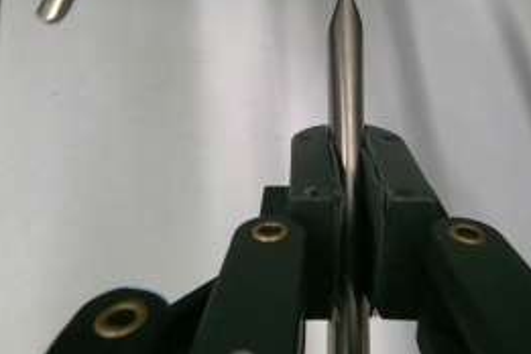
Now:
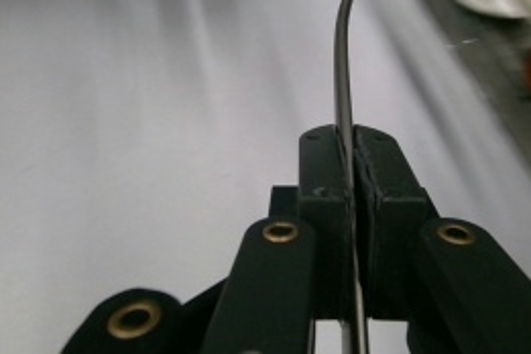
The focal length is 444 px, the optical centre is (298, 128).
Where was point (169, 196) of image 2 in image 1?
[211, 151]
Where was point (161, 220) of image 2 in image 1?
[200, 178]
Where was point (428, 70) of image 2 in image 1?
out of view
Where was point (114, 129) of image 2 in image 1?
[152, 60]
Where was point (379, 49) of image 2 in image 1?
[477, 5]
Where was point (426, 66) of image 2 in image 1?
out of view
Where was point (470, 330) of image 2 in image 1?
on the gripper
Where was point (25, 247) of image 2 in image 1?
[47, 185]
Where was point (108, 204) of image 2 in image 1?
[141, 150]
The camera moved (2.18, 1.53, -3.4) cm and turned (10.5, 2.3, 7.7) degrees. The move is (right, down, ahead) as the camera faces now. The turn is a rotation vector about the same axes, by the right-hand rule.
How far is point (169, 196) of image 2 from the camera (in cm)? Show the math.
Same point in image 1: (211, 151)
Lens distortion: small
Corrected for the turn = (211, 151) rotated by (-10.5, -2.3, -7.7) degrees = (199, 248)
Disparity in y = 248 - 196 = 52 px
Pixels from centre = 248 - 128 = 120 px
Depth = (focal length · move down - pixels from centre · move ahead) / disparity = (444 · 1.53 - 120 · (-3.4)) / 52 = (679.32 - (-408)) / 52 = 1087.32 / 52 = 20.9 cm
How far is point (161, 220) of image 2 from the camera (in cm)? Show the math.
Same point in image 1: (200, 178)
Lens distortion: small
Corrected for the turn = (200, 178) rotated by (-10.5, -2.3, -7.7) degrees = (190, 279)
Disparity in y = 279 - 220 = 59 px
Pixels from centre = 279 - 128 = 151 px
Depth = (focal length · move down - pixels from centre · move ahead) / disparity = (444 · 1.53 - 151 · (-3.4)) / 59 = (679.32 - (-513.4)) / 59 = 1192.72 / 59 = 20.2 cm
